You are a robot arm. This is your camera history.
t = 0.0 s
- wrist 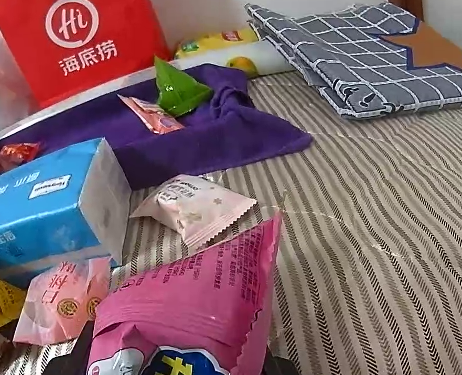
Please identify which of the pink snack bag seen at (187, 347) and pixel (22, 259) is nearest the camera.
pink snack bag seen at (187, 347)

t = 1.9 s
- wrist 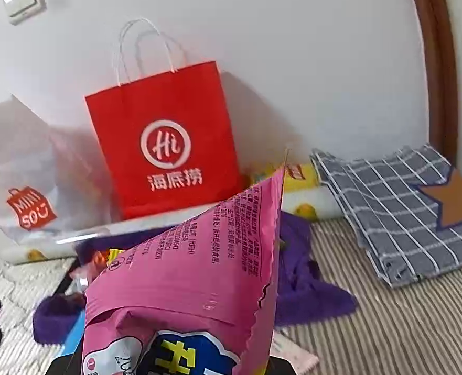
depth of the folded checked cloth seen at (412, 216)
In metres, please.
0.437

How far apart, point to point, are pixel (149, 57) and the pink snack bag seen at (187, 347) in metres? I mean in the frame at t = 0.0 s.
0.452

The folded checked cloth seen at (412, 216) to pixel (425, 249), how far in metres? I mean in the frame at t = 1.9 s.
0.079

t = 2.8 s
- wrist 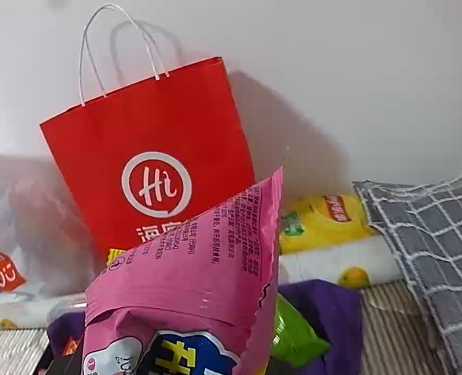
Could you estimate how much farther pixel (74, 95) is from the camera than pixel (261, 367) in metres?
0.349

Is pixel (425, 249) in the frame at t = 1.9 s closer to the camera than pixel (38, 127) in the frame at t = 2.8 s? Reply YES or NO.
YES

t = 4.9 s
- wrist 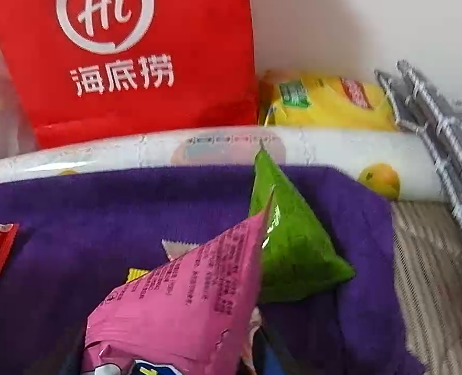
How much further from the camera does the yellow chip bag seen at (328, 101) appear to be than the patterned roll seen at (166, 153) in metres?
0.058

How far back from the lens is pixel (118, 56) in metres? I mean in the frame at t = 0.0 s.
0.436

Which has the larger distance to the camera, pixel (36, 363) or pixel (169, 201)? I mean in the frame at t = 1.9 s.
pixel (169, 201)

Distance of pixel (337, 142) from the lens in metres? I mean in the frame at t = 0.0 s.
0.257

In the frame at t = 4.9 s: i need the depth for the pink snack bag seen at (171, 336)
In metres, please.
0.083

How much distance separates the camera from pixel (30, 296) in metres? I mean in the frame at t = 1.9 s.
0.436

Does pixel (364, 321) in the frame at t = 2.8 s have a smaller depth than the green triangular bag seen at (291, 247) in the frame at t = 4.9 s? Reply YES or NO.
NO

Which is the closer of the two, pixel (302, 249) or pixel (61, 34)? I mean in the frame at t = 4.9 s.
pixel (302, 249)

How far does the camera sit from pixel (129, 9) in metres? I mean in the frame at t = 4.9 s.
0.217

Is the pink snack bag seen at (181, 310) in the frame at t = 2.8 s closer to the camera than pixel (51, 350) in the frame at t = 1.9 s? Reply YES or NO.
YES

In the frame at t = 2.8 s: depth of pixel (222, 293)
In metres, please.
0.072

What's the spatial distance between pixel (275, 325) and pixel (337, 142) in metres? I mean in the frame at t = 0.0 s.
0.170

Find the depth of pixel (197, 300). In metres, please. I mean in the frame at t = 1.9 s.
0.070

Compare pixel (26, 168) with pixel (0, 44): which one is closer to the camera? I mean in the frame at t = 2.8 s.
pixel (0, 44)

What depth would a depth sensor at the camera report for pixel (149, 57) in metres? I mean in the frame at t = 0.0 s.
0.445

